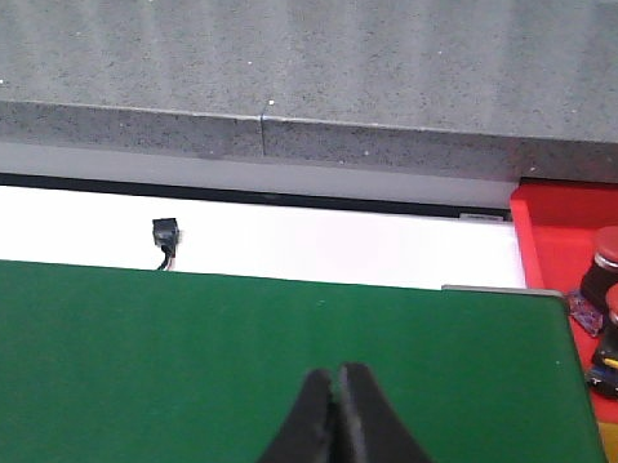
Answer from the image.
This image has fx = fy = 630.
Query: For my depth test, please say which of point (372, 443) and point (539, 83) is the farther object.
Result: point (539, 83)
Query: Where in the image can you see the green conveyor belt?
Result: (208, 348)
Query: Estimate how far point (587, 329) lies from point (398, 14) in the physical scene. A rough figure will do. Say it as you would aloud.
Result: four hundred sixteen millimetres
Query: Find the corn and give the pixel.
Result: no corn in view
